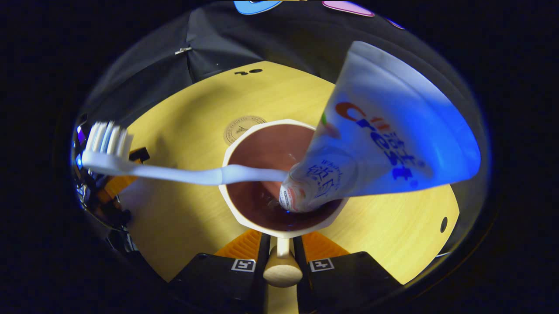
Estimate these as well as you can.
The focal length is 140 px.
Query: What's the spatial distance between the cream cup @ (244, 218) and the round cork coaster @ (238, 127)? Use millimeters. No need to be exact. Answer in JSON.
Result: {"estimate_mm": 229}
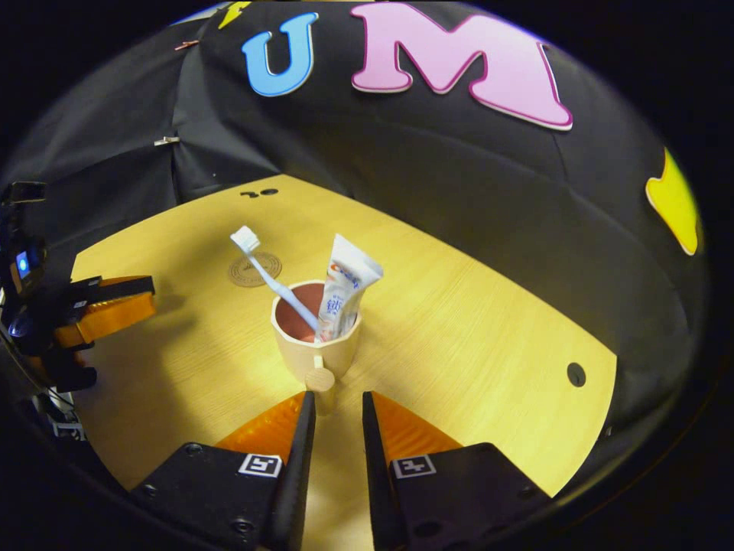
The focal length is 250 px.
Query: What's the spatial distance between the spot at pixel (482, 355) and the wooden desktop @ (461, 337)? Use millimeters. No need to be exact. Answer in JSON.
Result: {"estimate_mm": 40}
